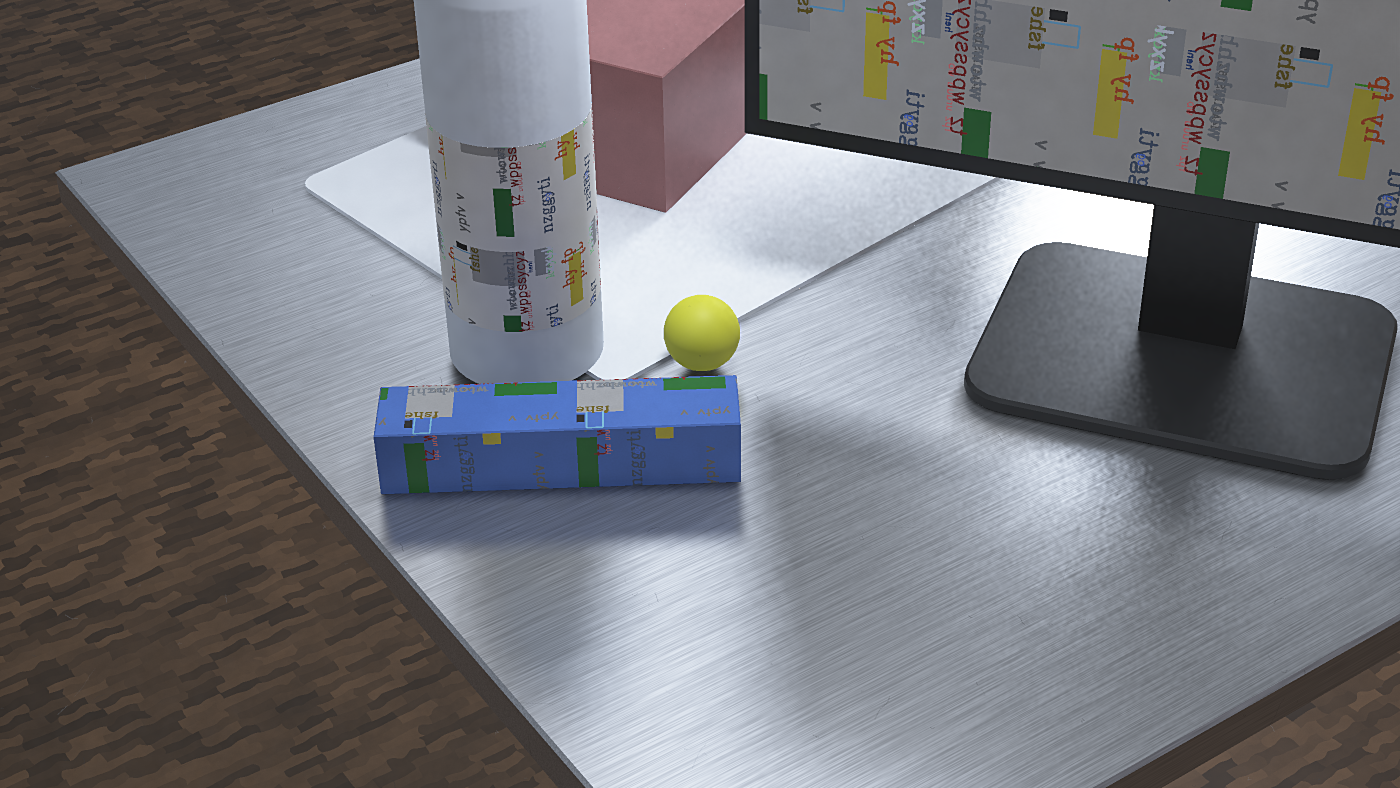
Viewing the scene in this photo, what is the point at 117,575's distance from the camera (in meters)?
2.237

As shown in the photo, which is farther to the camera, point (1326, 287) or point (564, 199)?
point (1326, 287)

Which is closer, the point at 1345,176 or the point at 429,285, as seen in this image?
the point at 1345,176

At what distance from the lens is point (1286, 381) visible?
3.897ft

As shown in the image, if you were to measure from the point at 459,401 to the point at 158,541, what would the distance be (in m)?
1.236

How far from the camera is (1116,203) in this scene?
1358 mm

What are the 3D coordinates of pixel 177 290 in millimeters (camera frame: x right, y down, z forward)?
(-312, -62, 1295)

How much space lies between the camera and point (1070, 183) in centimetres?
118.0

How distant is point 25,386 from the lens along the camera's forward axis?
250.6 cm

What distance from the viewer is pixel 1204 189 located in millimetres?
1152

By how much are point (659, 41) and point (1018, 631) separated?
1.549 feet

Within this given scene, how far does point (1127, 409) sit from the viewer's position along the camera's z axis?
1.170 metres

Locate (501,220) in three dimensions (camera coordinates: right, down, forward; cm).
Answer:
(-10.4, -9.1, 113.7)

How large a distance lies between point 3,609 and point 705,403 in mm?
1298

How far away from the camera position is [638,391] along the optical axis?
3.740 feet

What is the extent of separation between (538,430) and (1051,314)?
0.319m
